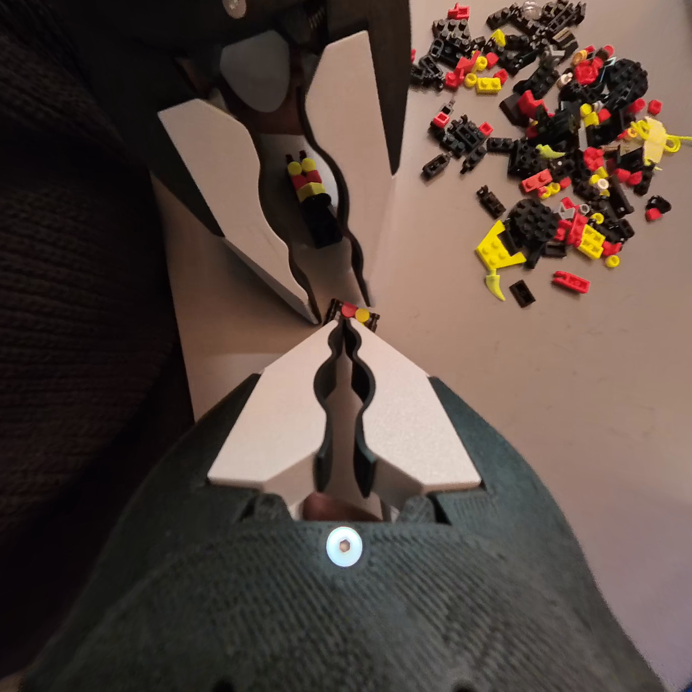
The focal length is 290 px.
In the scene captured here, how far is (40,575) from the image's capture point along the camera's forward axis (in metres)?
0.124

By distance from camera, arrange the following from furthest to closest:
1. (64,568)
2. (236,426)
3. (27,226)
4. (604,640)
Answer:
(64,568)
(27,226)
(236,426)
(604,640)

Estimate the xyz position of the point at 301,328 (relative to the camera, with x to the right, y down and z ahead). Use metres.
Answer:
(-0.025, -0.010, 0.164)

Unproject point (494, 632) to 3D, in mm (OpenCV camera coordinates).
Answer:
(21, 40, 41)

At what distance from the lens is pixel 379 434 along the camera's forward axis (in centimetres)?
7.5

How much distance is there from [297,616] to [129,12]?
0.138m

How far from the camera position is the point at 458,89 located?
19.5 centimetres

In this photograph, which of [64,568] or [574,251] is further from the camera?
[574,251]

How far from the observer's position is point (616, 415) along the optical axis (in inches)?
7.33

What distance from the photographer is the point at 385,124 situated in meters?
0.102

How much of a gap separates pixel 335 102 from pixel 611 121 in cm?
22.7

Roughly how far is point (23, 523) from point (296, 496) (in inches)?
4.32

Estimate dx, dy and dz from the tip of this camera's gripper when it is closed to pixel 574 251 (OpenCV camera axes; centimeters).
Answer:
(15.3, -4.9, 4.2)

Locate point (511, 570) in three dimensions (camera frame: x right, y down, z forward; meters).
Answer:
(0.027, 0.036, 0.047)

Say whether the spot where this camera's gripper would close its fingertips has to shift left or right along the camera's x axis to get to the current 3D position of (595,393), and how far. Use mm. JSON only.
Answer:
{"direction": "right", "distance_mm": 159}

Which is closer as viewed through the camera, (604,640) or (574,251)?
(604,640)

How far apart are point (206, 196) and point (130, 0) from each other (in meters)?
0.046

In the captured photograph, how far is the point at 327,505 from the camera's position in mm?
156

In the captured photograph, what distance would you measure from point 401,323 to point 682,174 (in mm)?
246

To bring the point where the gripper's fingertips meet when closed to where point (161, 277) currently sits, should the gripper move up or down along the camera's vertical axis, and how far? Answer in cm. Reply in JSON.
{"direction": "up", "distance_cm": 2.1}

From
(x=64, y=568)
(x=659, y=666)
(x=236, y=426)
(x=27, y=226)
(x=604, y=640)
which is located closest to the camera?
(x=604, y=640)

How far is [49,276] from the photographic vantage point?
4.00 inches

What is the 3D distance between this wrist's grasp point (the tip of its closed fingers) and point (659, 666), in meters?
0.276

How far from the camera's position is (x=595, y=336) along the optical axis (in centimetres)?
19.0

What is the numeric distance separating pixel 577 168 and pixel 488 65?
93 mm

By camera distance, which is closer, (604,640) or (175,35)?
(604,640)

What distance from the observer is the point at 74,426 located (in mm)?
112
